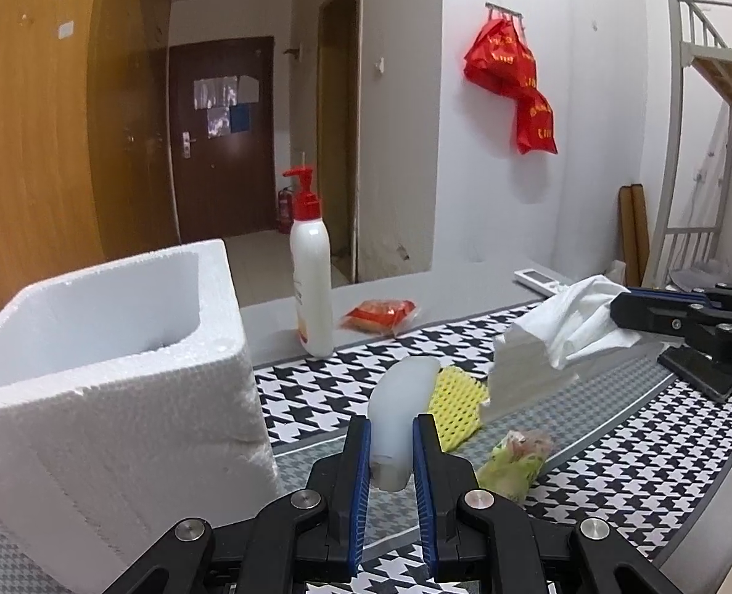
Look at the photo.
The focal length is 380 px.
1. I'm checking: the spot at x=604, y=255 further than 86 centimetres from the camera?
Yes.
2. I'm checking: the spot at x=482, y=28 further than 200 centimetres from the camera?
No.
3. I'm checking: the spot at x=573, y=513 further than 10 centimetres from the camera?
Yes.
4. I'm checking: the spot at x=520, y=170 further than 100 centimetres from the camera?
Yes.
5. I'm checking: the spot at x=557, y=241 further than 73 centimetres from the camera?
Yes.
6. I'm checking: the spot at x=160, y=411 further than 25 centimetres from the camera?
No.
